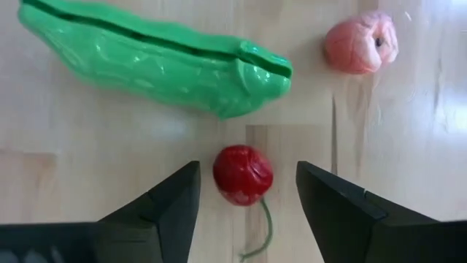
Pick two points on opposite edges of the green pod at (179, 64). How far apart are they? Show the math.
Physical size ≈ 9.0 cm
Endpoints: (23, 24), (285, 92)
Apparent size = √((285 − 23)² + (92 − 24)²) = 271 px
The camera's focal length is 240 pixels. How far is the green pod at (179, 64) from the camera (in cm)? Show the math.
Depth = focal length × physical size / apparent size = 240 × 9.0 / 271 = 8.0 cm
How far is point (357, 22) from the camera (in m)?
0.095
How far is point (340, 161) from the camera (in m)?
0.121
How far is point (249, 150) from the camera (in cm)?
10.4
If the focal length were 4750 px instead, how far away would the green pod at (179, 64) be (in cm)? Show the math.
Depth = focal length × physical size / apparent size = 4750 × 9.0 / 271 = 157.7 cm
